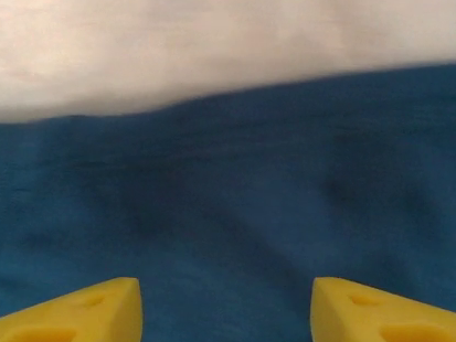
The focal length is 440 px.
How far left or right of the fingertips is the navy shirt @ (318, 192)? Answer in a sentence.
In the left-right direction, the navy shirt @ (318, 192) is displaced from the claw by 23 millimeters to the right.
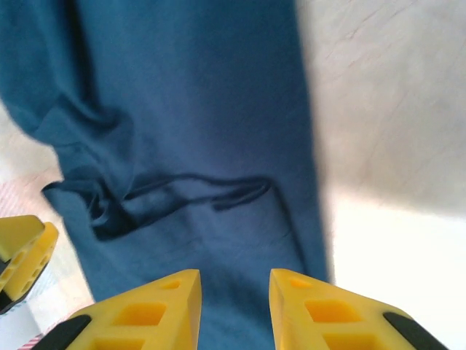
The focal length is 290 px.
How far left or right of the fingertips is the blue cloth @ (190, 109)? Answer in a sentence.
In the left-right direction, the blue cloth @ (190, 109) is displaced from the claw by 17 millimeters to the left.
